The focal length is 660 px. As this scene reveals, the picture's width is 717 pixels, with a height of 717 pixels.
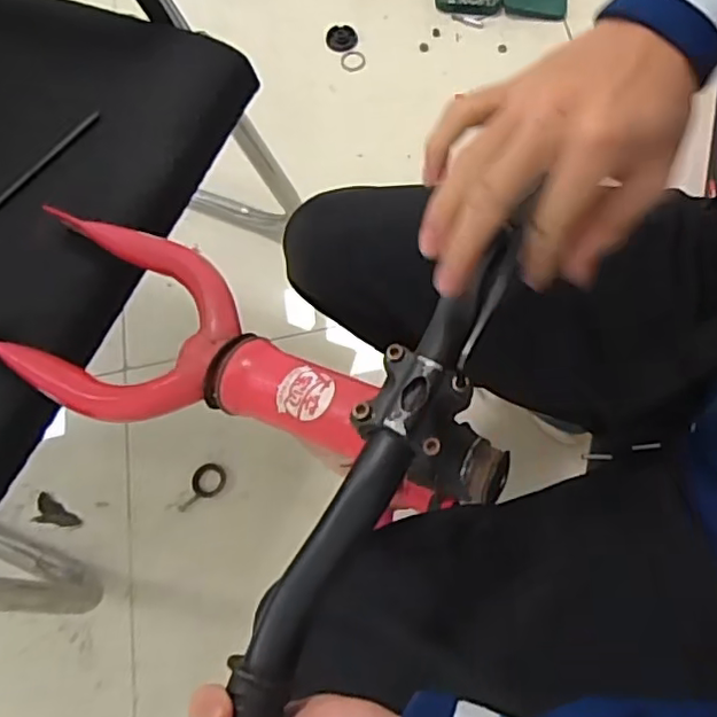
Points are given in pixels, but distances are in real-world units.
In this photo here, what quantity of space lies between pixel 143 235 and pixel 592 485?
0.360 m

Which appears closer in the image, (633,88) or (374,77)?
(633,88)

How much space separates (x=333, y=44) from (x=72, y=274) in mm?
796

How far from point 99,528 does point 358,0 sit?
3.124ft

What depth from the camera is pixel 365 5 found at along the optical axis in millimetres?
1149

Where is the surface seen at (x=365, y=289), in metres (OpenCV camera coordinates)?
(0.008, -0.055, 0.501)

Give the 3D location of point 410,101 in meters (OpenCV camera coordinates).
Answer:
(0.092, -0.450, 1.099)

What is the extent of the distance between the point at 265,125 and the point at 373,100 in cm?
19.1

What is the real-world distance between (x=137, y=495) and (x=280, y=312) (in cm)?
49.6

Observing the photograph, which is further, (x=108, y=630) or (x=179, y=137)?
(x=108, y=630)

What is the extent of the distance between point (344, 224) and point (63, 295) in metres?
0.213

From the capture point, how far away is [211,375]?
414mm

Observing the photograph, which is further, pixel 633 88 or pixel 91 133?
pixel 91 133

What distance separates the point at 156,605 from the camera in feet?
2.974

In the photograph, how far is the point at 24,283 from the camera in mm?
531

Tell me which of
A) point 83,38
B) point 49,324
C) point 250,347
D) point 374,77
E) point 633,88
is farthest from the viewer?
point 374,77

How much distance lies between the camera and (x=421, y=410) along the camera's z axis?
297 millimetres

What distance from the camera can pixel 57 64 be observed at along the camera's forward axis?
58.3cm

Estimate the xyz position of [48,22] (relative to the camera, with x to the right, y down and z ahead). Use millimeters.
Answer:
(-272, -304, 600)

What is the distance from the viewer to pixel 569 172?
266mm

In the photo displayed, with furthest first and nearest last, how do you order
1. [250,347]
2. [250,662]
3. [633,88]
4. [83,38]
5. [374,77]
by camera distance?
1. [374,77]
2. [83,38]
3. [250,347]
4. [250,662]
5. [633,88]

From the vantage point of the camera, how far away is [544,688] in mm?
398

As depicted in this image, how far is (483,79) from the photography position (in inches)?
43.45
